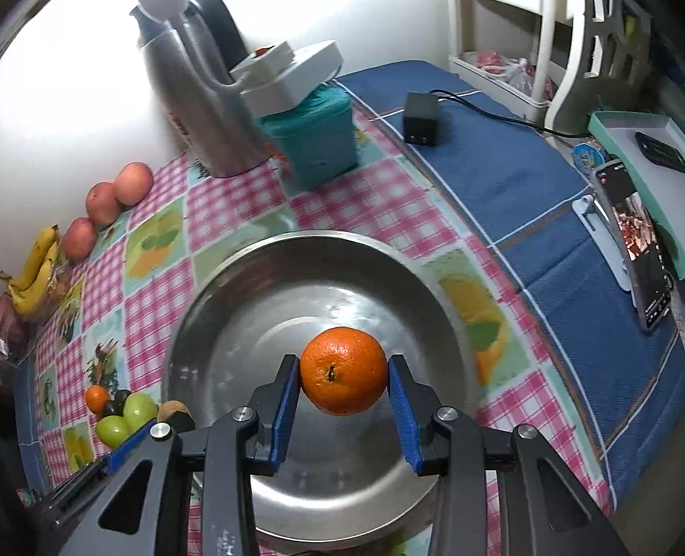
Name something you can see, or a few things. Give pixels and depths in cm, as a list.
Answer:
- orange (343, 370): 10.0 cm

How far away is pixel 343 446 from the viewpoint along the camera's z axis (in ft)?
0.550

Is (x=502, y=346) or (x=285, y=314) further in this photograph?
(x=285, y=314)

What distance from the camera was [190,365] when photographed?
0.197m

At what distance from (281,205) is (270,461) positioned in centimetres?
24.8

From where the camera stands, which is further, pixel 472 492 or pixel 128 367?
pixel 128 367

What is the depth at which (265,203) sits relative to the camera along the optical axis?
0.907 ft

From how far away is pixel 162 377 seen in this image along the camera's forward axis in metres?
0.180

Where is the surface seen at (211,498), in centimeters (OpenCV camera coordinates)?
(-2.8, 4.7, 4.0)

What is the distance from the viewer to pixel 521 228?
211mm

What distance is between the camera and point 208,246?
0.267 meters

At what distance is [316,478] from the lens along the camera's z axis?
0.521 feet

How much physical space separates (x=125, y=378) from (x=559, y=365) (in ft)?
1.368

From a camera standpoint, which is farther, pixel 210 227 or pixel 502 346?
pixel 210 227

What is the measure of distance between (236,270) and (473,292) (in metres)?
0.188

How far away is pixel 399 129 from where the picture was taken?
29.3cm

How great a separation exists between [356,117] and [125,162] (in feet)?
1.281

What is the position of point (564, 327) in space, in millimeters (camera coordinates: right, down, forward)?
(179, 37, 167)
